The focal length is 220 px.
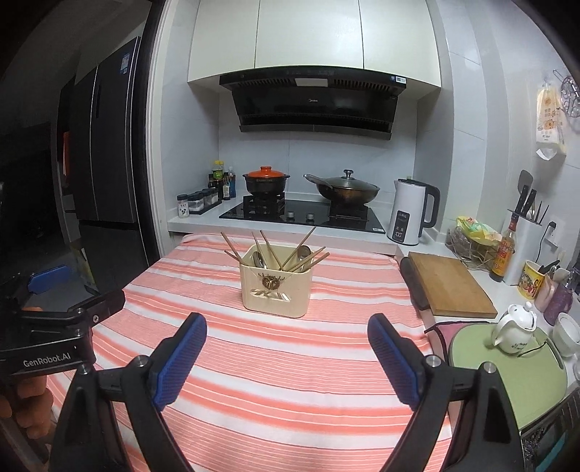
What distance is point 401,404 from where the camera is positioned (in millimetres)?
287

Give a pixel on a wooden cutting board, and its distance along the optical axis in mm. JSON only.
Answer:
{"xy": [450, 286], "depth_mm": 482}

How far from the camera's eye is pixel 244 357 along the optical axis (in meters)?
0.402

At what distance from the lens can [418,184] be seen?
701 millimetres

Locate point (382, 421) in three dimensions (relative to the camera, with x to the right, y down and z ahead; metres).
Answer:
(0.160, 0.282, 0.264)

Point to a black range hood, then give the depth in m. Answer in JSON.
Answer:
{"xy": [313, 97], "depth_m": 0.959}

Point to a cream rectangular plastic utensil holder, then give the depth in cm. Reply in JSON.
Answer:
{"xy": [276, 290], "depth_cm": 49.1}

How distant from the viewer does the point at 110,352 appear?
1.138 feet

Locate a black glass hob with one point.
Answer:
[300,214]

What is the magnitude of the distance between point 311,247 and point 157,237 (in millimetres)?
726

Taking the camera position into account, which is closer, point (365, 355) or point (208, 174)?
point (365, 355)

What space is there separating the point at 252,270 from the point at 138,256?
0.913 metres

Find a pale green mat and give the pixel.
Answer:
[508, 374]

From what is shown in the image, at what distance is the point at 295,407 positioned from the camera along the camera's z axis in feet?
1.005

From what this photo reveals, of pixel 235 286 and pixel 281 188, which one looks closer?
pixel 235 286

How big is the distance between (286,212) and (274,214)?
6.4cm

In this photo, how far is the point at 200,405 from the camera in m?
0.292

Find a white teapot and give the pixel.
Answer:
(514, 330)

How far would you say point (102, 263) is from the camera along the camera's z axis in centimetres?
118.1

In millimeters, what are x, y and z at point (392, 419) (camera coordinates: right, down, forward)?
(178, 283, 262)

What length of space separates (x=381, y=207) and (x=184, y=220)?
1.128 metres

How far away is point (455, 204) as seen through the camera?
74.7 cm

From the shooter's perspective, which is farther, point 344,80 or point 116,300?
point 344,80
